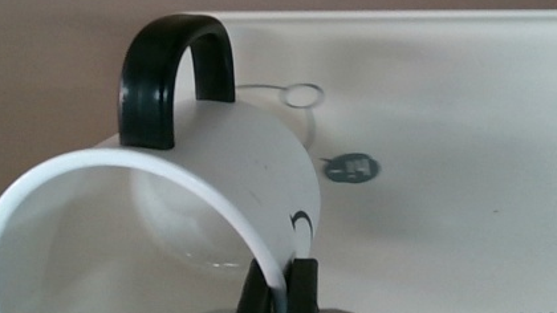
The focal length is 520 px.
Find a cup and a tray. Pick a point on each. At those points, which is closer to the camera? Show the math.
Cup: pixel (134, 231), depth ≈ 20.7 cm
Tray: pixel (529, 167), depth ≈ 25.7 cm
Comparison: 20.7 < 25.7
Answer: cup
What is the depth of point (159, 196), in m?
0.21
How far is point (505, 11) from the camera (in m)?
0.24
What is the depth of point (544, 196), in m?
0.26
